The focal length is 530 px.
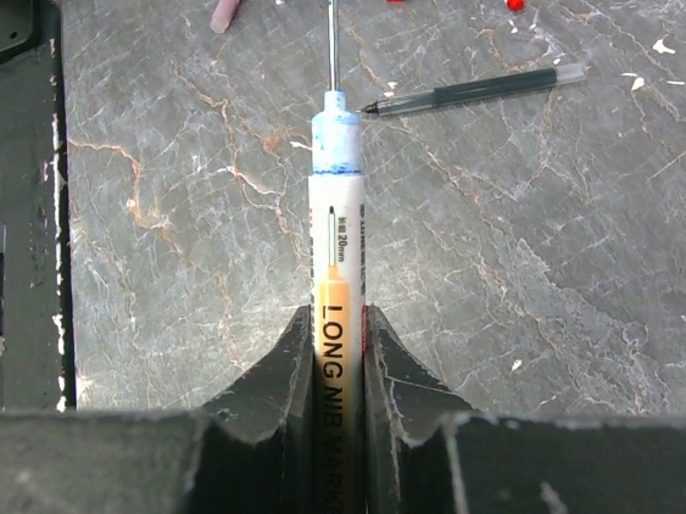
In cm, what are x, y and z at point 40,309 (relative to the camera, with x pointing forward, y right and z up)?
(30.7, -17.6, -3.1)

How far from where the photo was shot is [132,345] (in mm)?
285

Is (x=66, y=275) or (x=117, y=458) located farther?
(x=66, y=275)

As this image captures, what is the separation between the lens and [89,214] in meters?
0.32

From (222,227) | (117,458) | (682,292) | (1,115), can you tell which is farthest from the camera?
(1,115)

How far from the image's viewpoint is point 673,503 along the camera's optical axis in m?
0.03

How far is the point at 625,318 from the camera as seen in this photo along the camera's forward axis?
23.2 cm

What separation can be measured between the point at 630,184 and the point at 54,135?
1.143ft

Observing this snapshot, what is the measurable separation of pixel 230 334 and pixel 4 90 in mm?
262

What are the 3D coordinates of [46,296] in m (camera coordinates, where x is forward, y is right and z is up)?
(0.309, -0.174, -0.023)

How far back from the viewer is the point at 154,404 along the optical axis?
27.1cm

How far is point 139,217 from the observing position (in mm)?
312

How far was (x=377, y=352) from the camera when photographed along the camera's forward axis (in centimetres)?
10.7

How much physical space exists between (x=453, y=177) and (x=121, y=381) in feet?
0.68

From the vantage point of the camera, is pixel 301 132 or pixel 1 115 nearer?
pixel 301 132

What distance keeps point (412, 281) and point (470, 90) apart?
0.360 ft

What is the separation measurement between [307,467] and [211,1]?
1.139 ft

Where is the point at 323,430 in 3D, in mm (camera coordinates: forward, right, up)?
(105, -4, -35)

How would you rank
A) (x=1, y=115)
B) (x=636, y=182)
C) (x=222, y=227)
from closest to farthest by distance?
(x=636, y=182), (x=222, y=227), (x=1, y=115)

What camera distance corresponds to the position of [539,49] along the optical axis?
0.941 feet

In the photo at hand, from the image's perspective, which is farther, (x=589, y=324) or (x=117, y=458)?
(x=589, y=324)

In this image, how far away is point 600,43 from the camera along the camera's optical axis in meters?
0.28

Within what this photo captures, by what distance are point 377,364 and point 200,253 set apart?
213 mm
